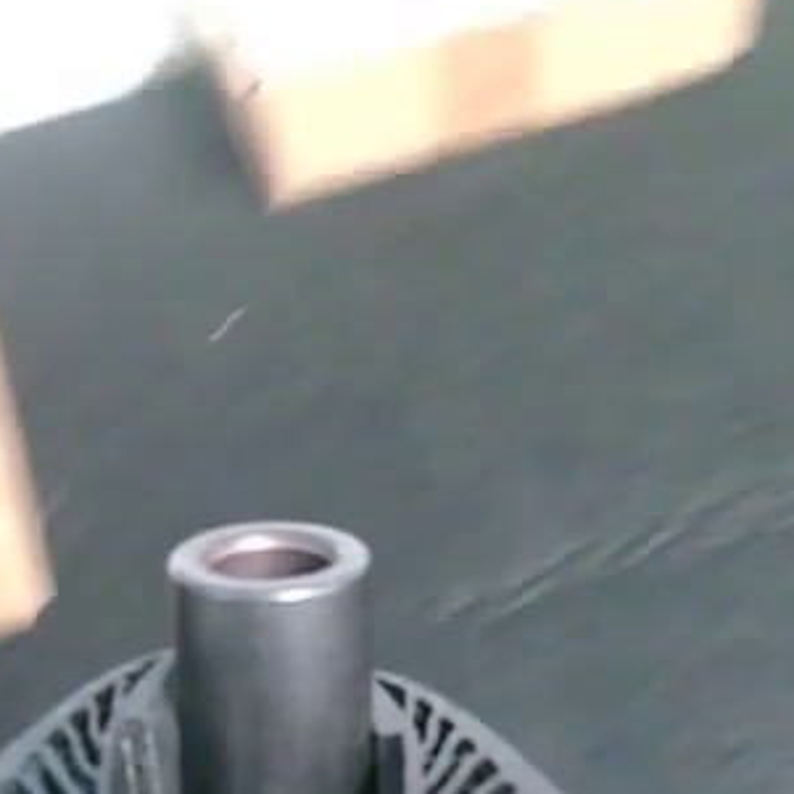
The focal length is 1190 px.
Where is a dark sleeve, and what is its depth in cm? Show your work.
Pixel: (267, 761)
Edge pixels: (179, 729), (372, 723)
Apparent size = √((372 - 179)² + (729 - 723)²) = 193 px
Physical size ≈ 1.9 cm
Depth = focal length · physical size / apparent size = 1190 · 1.9 / 193 = 11.7 cm
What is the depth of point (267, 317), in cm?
39.8
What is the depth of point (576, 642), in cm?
31.3
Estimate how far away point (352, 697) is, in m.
0.114
